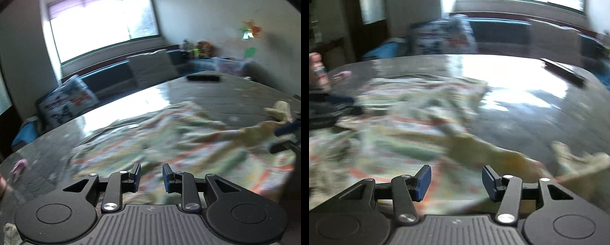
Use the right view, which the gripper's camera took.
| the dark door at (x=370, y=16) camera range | 2.13 m |
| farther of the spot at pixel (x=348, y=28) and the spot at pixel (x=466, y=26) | the spot at pixel (x=348, y=28) |
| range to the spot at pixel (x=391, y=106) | 0.33 m |
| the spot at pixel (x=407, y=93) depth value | 0.37 m |
